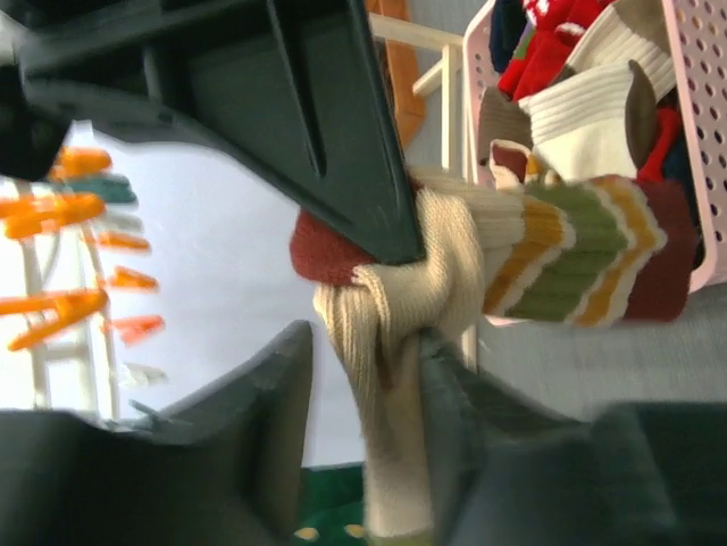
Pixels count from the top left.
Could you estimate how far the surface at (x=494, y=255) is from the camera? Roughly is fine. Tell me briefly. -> The distance between the lens and the surface at (x=494, y=255) is 6 in.
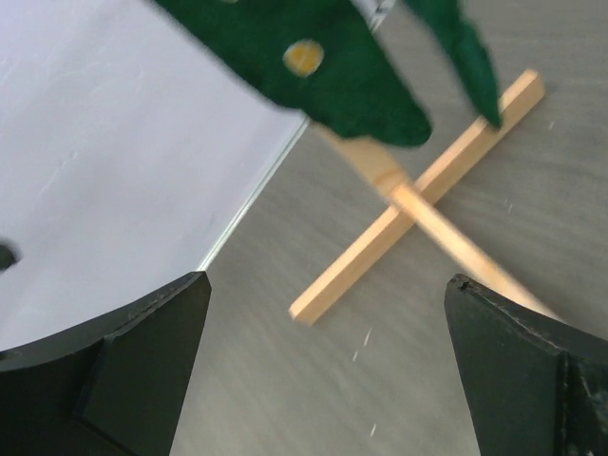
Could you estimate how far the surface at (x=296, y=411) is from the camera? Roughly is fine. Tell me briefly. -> The distance between the lens and the surface at (x=296, y=411) is 13 in.
